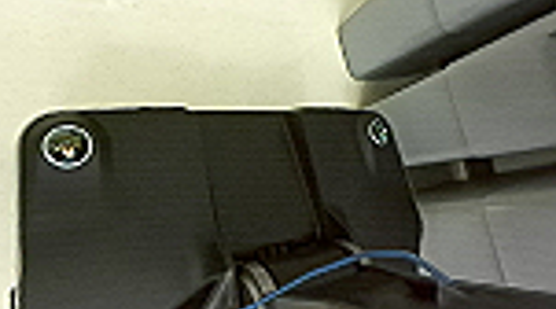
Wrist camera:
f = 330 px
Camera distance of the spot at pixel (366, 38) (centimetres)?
Estimated at 101.5 centimetres.
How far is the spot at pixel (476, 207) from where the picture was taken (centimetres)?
71.6 centimetres, roughly.
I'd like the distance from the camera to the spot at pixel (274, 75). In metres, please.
Looks like 0.954 metres.
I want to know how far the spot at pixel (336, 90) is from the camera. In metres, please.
It's 1.047 metres away.
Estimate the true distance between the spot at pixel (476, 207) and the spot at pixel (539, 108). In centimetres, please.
Roughly 23.1 centimetres in a straight line.
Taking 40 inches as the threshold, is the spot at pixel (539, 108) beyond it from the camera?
No.
